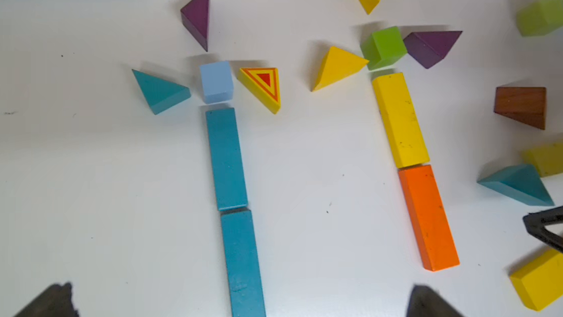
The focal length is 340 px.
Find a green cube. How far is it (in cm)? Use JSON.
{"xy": [384, 47], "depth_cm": 34.5}
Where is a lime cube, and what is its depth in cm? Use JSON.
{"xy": [540, 16], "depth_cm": 37.3}
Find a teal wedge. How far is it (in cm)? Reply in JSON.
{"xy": [161, 92], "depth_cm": 31.8}
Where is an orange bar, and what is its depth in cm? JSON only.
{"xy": [429, 219], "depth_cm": 32.3}
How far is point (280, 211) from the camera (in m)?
0.328
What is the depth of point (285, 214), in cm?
32.7
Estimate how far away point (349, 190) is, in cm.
33.7
